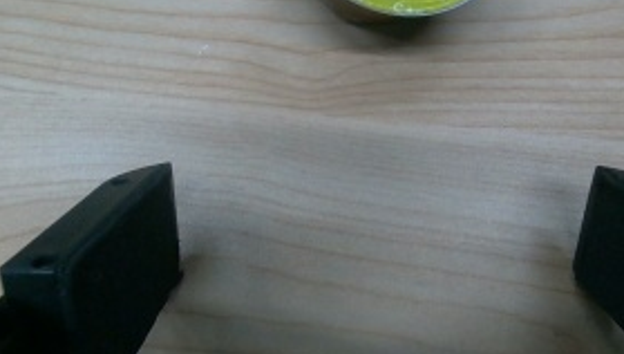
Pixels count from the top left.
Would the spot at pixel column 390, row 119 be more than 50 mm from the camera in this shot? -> Yes.
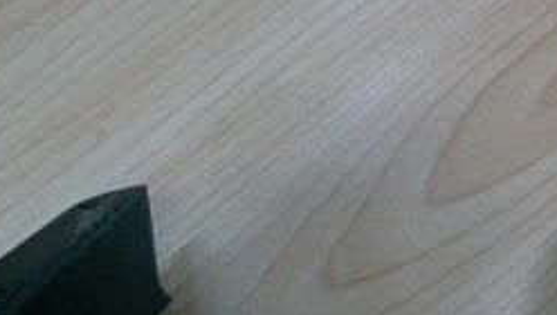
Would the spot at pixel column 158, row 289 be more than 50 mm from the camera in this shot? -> Yes.
